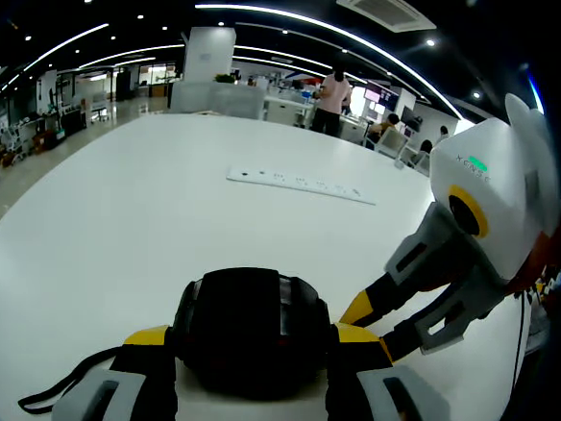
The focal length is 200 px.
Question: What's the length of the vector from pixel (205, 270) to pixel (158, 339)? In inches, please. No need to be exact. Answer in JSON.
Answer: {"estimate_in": 4}

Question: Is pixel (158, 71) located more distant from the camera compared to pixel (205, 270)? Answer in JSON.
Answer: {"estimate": true}

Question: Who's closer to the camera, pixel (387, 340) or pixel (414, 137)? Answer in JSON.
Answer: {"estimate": "pixel (387, 340)"}

